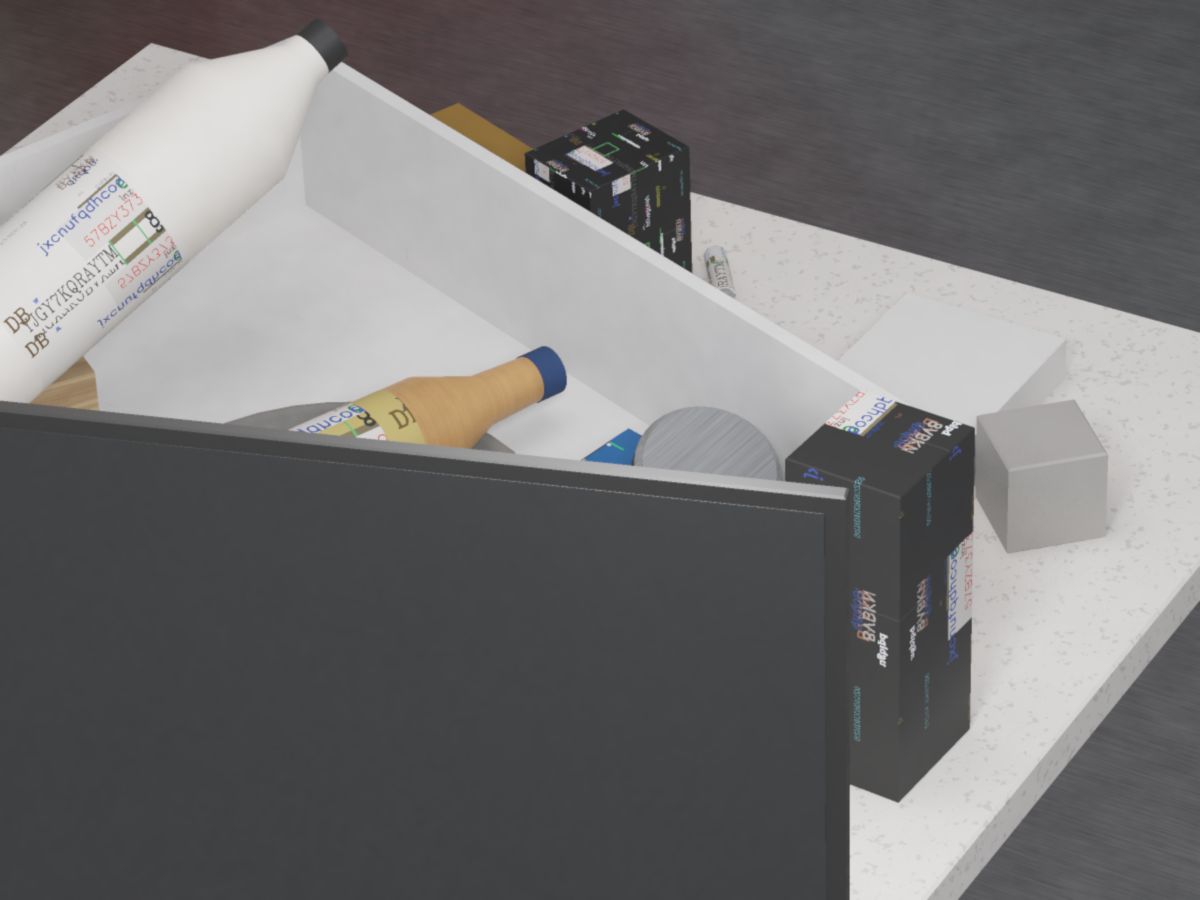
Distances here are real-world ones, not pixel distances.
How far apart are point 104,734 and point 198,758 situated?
0.044 m

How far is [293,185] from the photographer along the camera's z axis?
297.0cm

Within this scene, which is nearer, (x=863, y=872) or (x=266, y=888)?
(x=266, y=888)

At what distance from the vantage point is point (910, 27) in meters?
4.566

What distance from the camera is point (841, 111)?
174.55 inches

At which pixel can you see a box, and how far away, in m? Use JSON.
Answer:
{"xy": [902, 581], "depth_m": 2.380}

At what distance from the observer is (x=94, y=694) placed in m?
2.041

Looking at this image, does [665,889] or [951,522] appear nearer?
[665,889]

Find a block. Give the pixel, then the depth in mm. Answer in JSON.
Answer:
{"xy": [1041, 476], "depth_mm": 2619}

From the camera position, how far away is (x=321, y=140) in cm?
293.7

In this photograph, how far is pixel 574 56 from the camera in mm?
4539

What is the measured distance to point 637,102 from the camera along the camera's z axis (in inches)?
175.60

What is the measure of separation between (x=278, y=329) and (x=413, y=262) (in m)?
0.102

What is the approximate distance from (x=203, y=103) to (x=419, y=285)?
10.36 inches

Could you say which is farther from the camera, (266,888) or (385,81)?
(385,81)

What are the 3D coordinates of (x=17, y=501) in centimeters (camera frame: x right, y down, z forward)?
(-25.1, 2.2, 199.0)

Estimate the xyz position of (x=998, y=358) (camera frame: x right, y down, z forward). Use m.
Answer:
(0.238, -0.055, 2.760)

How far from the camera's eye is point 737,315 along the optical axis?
2.641 meters

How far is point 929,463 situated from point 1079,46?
220.9cm
